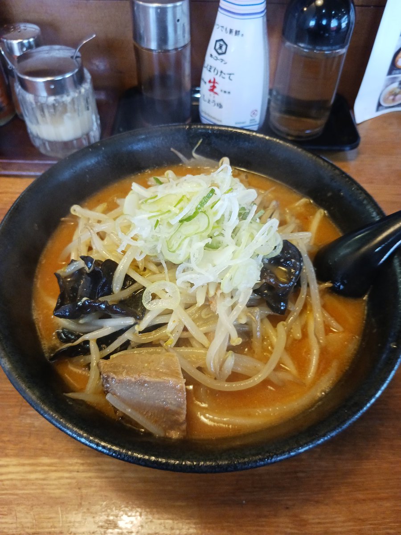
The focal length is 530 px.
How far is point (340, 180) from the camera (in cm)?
37.1
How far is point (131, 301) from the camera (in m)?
0.329
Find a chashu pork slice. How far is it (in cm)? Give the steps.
Location: (147, 390)
Endpoints: (111, 356), (186, 427)
Size in the image = √((186 − 111)² + (427 − 356)²) = 103 px
True size ≈ 5.7 cm
Distance = focal length × true size / size in the image = 530 × 5.7 / 103 = 29.3 cm
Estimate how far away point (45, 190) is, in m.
0.364
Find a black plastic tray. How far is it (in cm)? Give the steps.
Location: (328, 138)
Endpoints: (118, 110), (358, 132)
Size in the image = √((358 − 118)² + (132 − 110)²) = 241 px
True size ≈ 21.5 cm
Distance = focal length × true size / size in the image = 530 × 21.5 / 241 = 47.3 cm
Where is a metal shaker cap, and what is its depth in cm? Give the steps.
Location: (50, 70)
Endpoints: (15, 71), (83, 69)
Size in the image = √((83 − 15)² + (71 − 69)²) = 68 px
True size ≈ 5.2 cm
Distance = focal length × true size / size in the image = 530 × 5.2 / 68 = 40.5 cm
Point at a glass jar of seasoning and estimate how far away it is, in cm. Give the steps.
Location: (56, 100)
Endpoints: (40, 47), (72, 152)
Size in the image = √((72 − 40)² + (152 − 47)²) = 110 px
True size ≈ 8.6 cm
Distance = focal length × true size / size in the image = 530 × 8.6 / 110 = 41.4 cm
